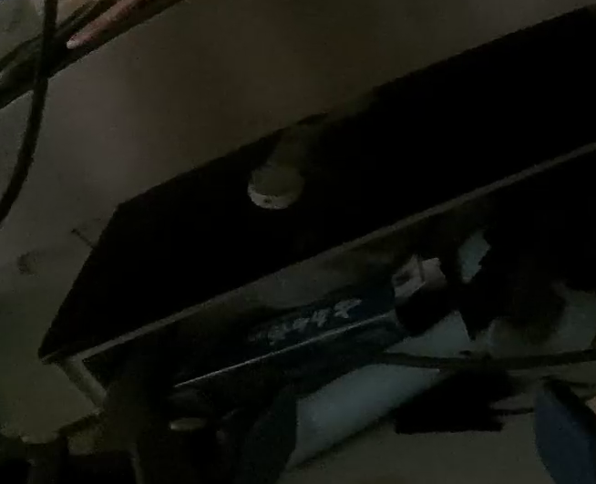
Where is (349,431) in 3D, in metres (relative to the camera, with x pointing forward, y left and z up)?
(0.419, -0.030, -0.120)

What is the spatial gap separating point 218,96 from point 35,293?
2.299 ft

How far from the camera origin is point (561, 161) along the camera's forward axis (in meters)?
0.355

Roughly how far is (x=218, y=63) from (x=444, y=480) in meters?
0.263

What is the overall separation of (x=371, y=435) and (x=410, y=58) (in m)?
0.256

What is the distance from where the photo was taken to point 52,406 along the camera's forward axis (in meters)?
0.733

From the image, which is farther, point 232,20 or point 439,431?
point 439,431

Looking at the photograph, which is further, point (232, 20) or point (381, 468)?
point (381, 468)

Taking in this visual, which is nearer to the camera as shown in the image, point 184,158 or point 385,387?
point 184,158

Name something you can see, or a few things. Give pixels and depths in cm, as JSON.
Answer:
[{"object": "blue box", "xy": [318, 332], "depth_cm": 44.3}, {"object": "light blue roll", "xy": [384, 386], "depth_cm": 40.7}]

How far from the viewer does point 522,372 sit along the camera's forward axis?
0.388 meters

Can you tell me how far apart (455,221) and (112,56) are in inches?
9.77

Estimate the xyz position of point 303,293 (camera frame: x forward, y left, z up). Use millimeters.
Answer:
(454, -4, -34)

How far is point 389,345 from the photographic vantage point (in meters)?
0.426

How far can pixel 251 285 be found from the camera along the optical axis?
397 mm

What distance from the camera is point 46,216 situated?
31.2 centimetres

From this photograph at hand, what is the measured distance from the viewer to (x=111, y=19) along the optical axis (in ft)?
0.915

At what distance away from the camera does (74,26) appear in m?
0.301
